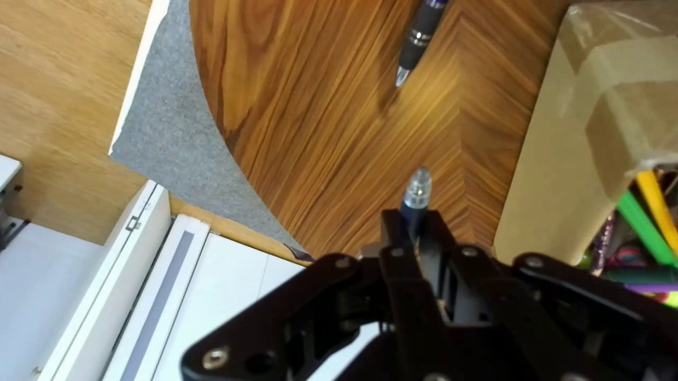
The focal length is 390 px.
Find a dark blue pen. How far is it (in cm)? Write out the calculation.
Position in the image: (417, 192)
Opposite edges: (402, 200), (427, 208)
Span in the image = √((427 - 402)² + (208 - 200)²) = 26 px
Physical span ≈ 1.0 cm
Depth = focal length · physical span / span in the image = 390 · 1.0 / 26 = 15.0 cm
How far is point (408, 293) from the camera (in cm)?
9.7
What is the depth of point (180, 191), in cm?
110.5
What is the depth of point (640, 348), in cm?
9.4
